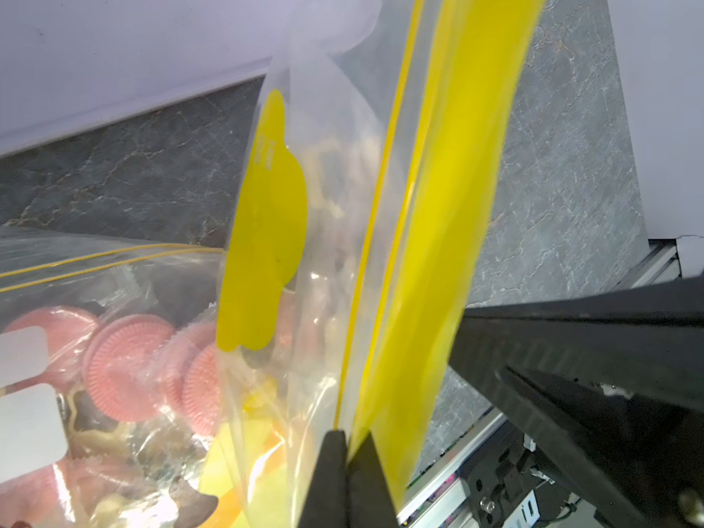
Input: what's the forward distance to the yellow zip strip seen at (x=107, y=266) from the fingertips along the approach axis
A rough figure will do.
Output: 9 cm ahead.
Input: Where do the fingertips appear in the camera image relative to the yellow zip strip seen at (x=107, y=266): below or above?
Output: The fingertips appear below the yellow zip strip seen at (x=107, y=266) in the camera image.
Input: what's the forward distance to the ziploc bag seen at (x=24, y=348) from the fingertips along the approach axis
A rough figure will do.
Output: 6 cm from the fingertips.
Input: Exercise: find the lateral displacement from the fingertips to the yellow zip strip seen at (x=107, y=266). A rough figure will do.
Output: Something like 12 cm to the left.
